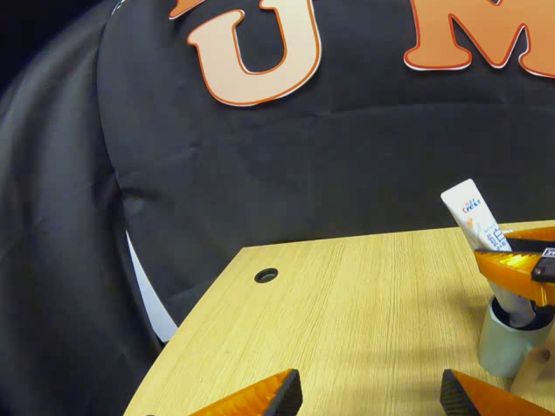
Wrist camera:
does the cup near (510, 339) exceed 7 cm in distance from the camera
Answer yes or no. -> Yes
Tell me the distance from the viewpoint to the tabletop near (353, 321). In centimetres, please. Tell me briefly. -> About 39.2 cm.
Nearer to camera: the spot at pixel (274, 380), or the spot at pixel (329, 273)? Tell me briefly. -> It's the spot at pixel (274, 380).
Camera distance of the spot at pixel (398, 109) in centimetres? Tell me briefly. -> Roughly 48.0 cm from the viewpoint.
